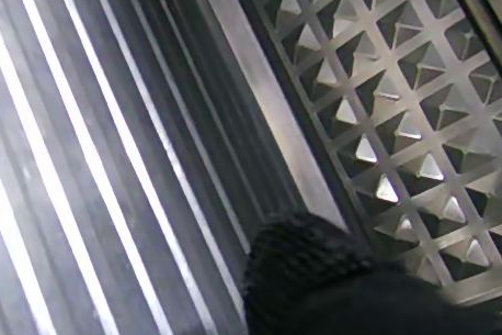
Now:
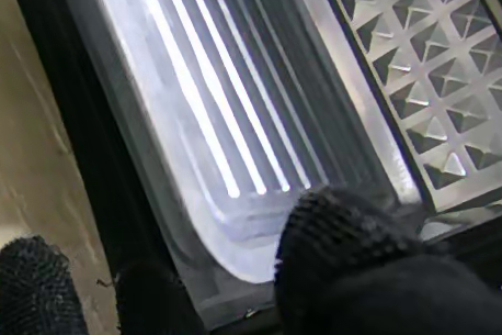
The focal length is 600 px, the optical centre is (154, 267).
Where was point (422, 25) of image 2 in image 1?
[434, 86]
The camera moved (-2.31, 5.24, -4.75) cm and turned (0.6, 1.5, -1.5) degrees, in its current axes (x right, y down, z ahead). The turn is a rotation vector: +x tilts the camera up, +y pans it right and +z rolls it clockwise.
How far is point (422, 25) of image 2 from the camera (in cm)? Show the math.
In image 1: (434, 86)
Lens distortion: small
With the camera's turn undone = (434, 86) rotated by (-0.6, -1.5, 1.5) degrees = (419, 102)
Parallax in y = 102 - 25 = 77 px
Pixels from centre = 102 - 267 = -165 px
Depth = (focal length * move down - pixels from centre * move ahead) / parallax = (600 * 5.24 - (-165) * (-4.75)) / 77 = (3144 - 783.75) / 77 = 2360.25 / 77 = 30.7 cm
